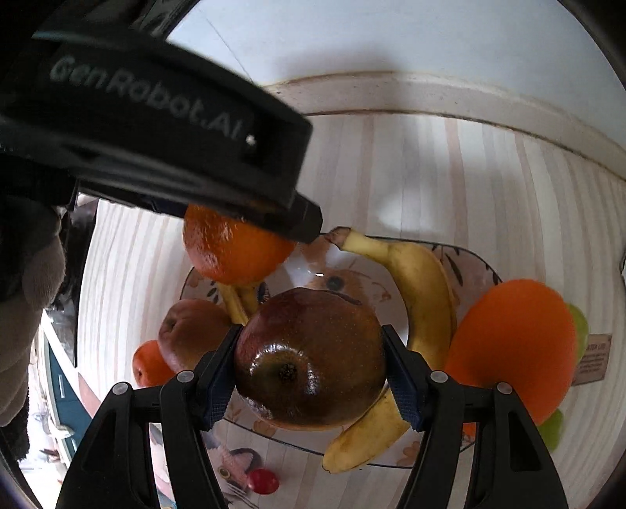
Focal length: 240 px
[INFO] farther from lens, point [313, 91] or point [511, 329]: point [313, 91]
[INFO] lens-to-point [489, 369] distance (cm): 7.4
[INFO] point [378, 184] depth value (cm): 19.3
[INFO] point [310, 336] depth (cm): 7.1
[INFO] estimated 3D distance, point [313, 91] to point [489, 369] (cm): 26.4
[INFO] point [148, 356] depth (from camera) (cm): 18.0
[INFO] Euclidean point [511, 329]–point [378, 184] (cm): 15.6
